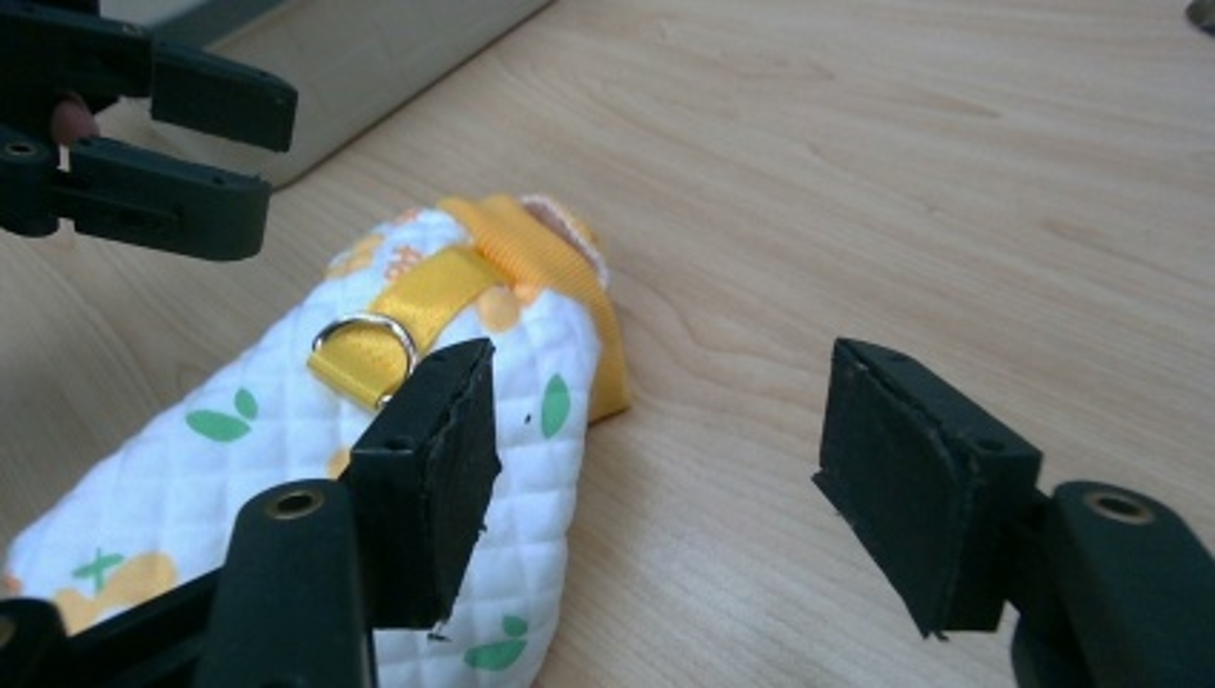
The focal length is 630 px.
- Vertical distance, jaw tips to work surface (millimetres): 78
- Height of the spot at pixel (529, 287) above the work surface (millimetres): 58
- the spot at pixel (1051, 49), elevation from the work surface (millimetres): 0
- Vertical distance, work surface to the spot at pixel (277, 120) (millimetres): 74
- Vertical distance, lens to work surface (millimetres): 172
